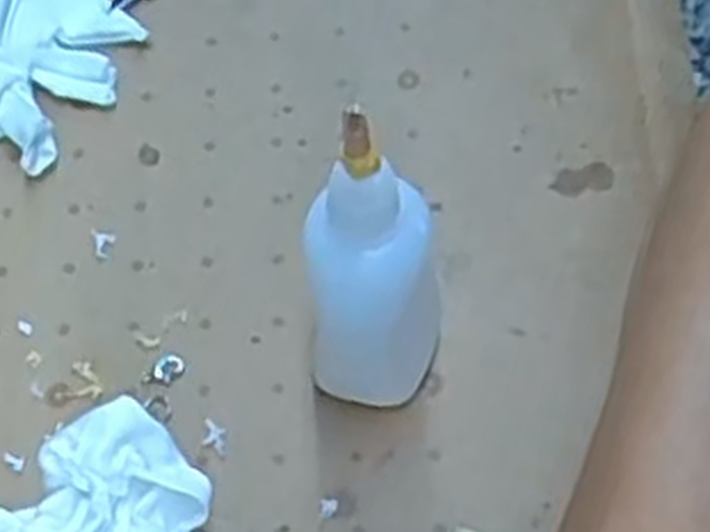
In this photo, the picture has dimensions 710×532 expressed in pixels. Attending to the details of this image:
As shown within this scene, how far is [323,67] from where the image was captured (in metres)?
0.394

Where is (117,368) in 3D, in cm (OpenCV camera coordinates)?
(-6.5, 2.8, 34.4)

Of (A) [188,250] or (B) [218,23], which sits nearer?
(A) [188,250]

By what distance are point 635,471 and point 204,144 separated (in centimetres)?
17.3

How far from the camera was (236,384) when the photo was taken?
34.2cm

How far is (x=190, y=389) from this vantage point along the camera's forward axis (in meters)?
0.341

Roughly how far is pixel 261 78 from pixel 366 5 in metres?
0.041

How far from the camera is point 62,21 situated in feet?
1.323

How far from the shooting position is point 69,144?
1.256ft

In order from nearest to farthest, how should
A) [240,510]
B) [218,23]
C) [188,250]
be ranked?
[240,510], [188,250], [218,23]

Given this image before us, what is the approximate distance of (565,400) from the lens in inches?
13.28

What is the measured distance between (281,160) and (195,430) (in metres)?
0.089

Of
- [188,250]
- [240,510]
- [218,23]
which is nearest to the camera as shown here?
[240,510]

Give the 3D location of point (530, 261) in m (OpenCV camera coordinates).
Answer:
(0.047, -0.001, 0.357)

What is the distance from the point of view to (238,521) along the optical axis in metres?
0.321

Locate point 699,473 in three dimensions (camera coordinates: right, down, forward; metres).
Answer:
(0.068, 0.042, 0.264)

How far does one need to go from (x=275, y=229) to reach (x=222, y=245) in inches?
0.62

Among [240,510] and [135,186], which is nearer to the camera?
[240,510]

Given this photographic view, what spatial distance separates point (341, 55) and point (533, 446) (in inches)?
5.38

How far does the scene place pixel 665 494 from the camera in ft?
0.850

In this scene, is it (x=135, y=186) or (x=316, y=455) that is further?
(x=135, y=186)

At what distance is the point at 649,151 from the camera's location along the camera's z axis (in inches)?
15.01

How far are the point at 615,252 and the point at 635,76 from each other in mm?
65
